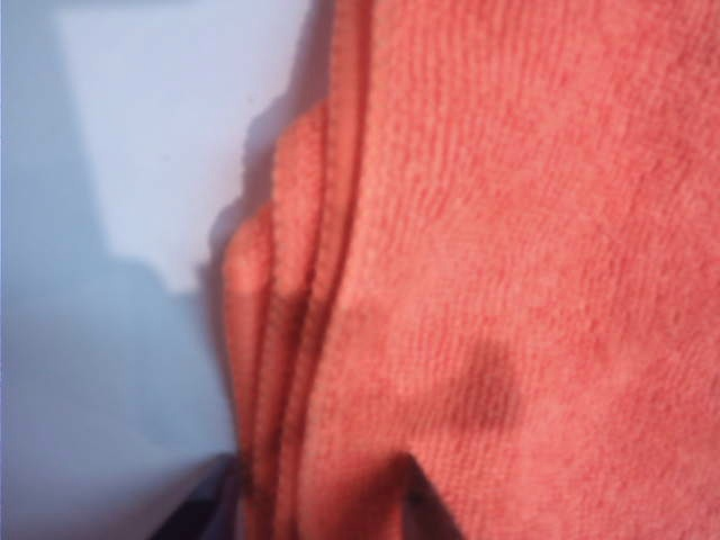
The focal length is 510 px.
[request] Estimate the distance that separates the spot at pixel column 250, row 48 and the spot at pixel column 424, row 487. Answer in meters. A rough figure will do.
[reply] About 0.08 m
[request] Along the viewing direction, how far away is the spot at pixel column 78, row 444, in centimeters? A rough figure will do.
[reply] About 10 cm
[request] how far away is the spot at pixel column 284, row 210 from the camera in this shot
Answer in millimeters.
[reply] About 84 mm
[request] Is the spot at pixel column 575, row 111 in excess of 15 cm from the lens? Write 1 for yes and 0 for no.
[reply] 0
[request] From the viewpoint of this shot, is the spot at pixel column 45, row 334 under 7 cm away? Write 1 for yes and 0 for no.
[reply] 0
